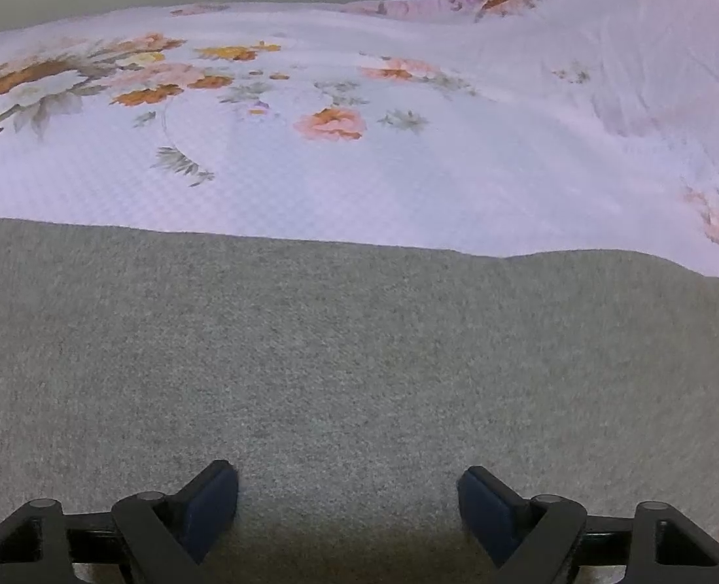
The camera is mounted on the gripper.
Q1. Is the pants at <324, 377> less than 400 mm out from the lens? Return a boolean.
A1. true

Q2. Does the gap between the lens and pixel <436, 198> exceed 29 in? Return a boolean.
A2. false

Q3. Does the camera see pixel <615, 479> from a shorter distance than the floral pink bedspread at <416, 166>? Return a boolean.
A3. true

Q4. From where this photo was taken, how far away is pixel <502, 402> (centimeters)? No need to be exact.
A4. 18

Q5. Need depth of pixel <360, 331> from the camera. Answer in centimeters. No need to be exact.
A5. 19

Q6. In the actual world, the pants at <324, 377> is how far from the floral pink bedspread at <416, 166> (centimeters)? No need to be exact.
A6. 21

